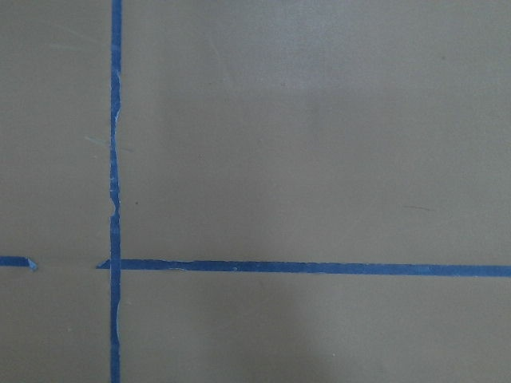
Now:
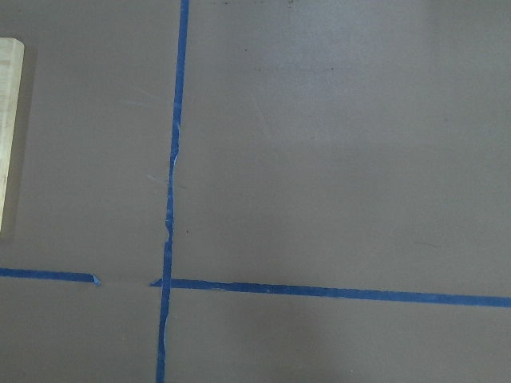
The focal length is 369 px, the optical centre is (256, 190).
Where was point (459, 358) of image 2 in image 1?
[454, 336]
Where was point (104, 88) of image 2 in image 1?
[24, 30]
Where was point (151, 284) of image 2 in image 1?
[97, 266]
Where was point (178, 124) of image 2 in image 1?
[118, 71]
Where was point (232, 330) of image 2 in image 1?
[195, 315]
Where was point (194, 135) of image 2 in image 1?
[138, 85]
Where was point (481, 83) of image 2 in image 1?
[485, 10]
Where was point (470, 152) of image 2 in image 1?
[472, 97]
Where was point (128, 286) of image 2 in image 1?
[70, 270]
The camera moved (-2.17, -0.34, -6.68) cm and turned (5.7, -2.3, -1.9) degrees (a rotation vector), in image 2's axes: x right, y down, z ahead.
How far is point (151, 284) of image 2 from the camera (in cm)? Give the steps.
Same point in image 1: (97, 266)
Lens distortion: small
With the camera's turn undone = (97, 266) rotated by (-5.7, 2.3, 1.9) degrees = (108, 298)
Parallax in x = 108 - 151 = -43 px
Pixels from centre = 108 - 256 = -148 px
Depth = (focal length * move right - pixels from centre * move ahead) / parallax = (369 * (-2.17) - (-148) * (-6.68)) / (-43) = (-800.73 - 988.64) / (-43) = -1789.37 / (-43) = 41.6 cm
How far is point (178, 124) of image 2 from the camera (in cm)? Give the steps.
Same point in image 1: (118, 71)
Lens distortion: small
With the camera's turn undone = (118, 71) rotated by (-5.7, 2.3, 1.9) degrees = (141, 108)
Parallax in x = 141 - 178 = -37 px
Pixels from centre = 141 - 256 = -115 px
Depth = (focal length * move right - pixels from centre * move ahead) / parallax = (369 * (-2.17) - (-115) * (-6.68)) / (-37) = (-800.73 - 768.2) / (-37) = -1568.93 / (-37) = 42.4 cm
